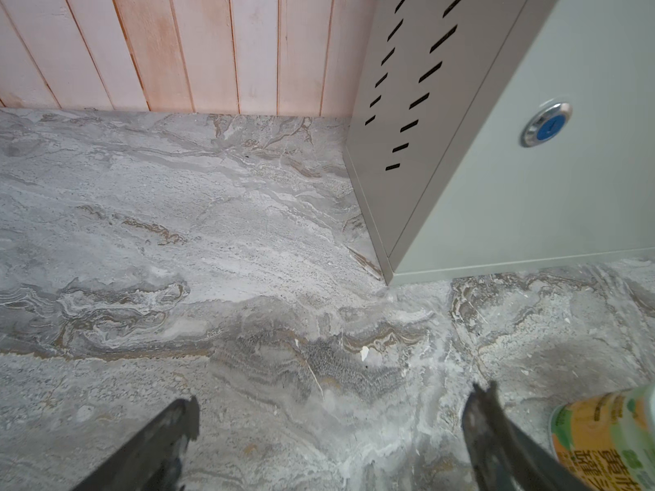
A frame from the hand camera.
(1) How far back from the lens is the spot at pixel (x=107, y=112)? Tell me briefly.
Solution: 0.395 meters.
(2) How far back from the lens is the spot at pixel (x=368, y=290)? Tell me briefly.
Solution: 0.287 meters.
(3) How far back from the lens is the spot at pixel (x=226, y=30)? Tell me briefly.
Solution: 0.394 meters.
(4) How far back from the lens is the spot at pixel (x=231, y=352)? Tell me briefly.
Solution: 0.232 meters.
